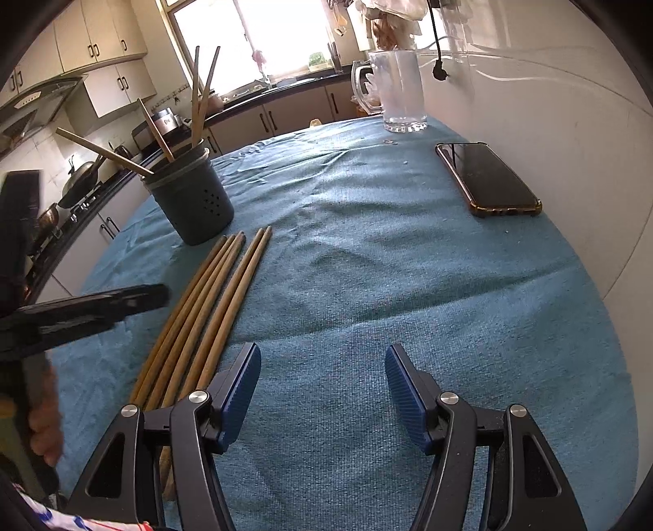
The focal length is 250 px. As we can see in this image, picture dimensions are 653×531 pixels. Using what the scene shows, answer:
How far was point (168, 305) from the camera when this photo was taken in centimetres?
20.4

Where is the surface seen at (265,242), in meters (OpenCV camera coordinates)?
(-0.052, -0.036, 0.222)

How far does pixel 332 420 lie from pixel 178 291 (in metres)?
0.188

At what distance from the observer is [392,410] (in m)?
0.107

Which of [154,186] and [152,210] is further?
[152,210]

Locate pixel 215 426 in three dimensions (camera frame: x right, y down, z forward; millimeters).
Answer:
(-35, 47, 66)

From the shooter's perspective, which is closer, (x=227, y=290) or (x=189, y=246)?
(x=227, y=290)

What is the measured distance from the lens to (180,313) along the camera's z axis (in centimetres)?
18.4

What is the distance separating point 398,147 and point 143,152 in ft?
5.882

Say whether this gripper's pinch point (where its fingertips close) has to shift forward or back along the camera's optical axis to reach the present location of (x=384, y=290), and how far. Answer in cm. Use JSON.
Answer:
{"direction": "forward", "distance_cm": 2.8}

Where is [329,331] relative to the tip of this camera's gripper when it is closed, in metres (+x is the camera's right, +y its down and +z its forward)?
(0.003, -0.007, 0.018)

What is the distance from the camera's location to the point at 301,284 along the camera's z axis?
178 millimetres

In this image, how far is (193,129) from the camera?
20.3 centimetres

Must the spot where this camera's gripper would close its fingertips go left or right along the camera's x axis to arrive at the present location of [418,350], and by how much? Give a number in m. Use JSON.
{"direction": "right", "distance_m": 0.050}

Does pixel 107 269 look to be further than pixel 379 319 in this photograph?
Yes

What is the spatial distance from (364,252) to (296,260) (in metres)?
0.054

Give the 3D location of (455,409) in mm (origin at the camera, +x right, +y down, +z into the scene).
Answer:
(44, 42, 66)

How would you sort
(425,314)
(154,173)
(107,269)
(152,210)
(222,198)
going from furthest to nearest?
(152,210) > (107,269) > (222,198) > (154,173) > (425,314)

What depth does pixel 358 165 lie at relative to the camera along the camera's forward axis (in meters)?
0.285

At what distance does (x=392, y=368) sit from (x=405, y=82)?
41.1 cm

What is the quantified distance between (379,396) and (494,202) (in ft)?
0.615

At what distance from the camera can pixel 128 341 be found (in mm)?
188

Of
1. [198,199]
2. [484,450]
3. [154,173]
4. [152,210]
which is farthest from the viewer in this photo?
[152,210]

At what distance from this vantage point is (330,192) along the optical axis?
25.7 cm

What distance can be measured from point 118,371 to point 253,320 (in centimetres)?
15.4

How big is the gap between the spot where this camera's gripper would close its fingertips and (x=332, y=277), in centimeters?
6.2

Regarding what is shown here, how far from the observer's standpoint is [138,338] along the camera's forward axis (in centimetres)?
18.7
